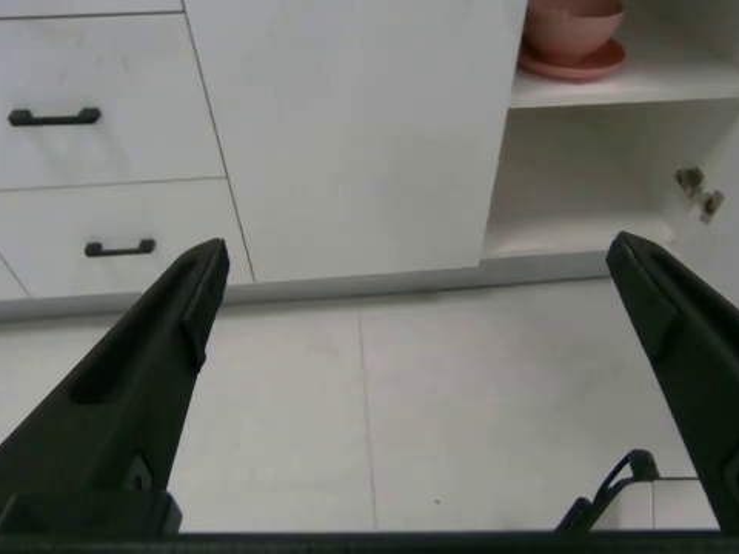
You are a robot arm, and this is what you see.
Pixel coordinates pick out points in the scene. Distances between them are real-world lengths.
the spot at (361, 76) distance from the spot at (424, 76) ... 77 mm.
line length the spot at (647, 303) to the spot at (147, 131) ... 674 mm.
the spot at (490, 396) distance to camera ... 803 mm.
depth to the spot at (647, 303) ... 111 mm.
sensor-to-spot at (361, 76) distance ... 616 mm.
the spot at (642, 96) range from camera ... 693 mm.
